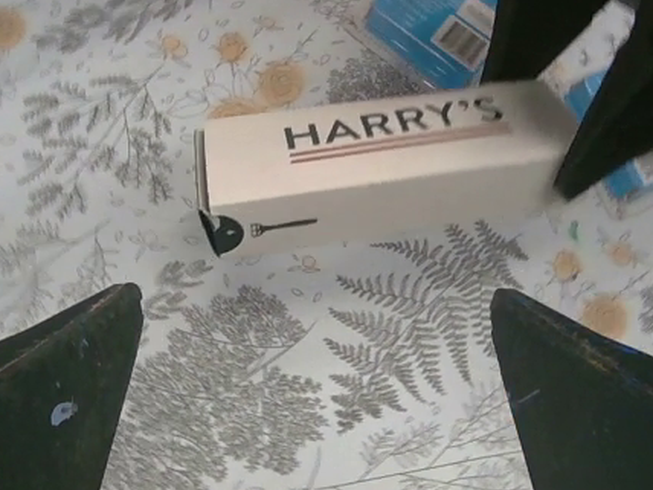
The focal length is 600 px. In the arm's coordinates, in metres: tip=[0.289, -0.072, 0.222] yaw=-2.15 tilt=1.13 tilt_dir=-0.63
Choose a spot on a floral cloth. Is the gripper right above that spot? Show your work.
Floral cloth: pixel (318, 437)
Spot straight below the gripper: (278, 346)
Offset right in the picture ≈ 0.023 m
Offset up in the picture ≈ -0.050 m
Picture right, in the arm's axes = (cos(yaw), sin(yaw)) = (cos(-2.15), sin(-2.15)) = (-0.547, -0.837)
Picture up, in the arm's axes = (-sin(yaw), cos(yaw)) = (0.837, -0.547)
Move = offset right · picture right + offset up · picture up = 0.023 · (-0.547, -0.837) + (-0.050) · (0.837, -0.547) = (-0.054, 0.008) m
Target = tip + move = (0.289, -0.072) + (-0.054, 0.008) = (0.235, -0.064) m
Distance to move = √((-0.054)² + 0.008²) = 0.055 m
Lined up (within 0.02 m)? 0.055 ≥ 0.02, so no
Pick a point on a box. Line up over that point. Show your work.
Box: pixel (365, 170)
Spot straight below the gripper: (278, 346)
Offset right in the picture ≈ 0.027 m
Offset up in the picture ≈ 0.062 m
Picture right, in the arm's axes = (cos(yaw), sin(yaw)) = (cos(-2.15), sin(-2.15)) = (-0.547, -0.837)
Picture up, in the arm's axes = (-sin(yaw), cos(yaw)) = (0.837, -0.547)
Move = offset right · picture right + offset up · picture up = 0.027 · (-0.547, -0.837) + 0.062 · (0.837, -0.547) = (0.037, -0.057) m
Target = tip + move = (0.289, -0.072) + (0.037, -0.057) = (0.326, -0.129) m
Distance to move = √(0.037² + (-0.057)²) = 0.068 m
Lined up before moving (within 0.02 m)? 0.068 ≥ 0.02, so no
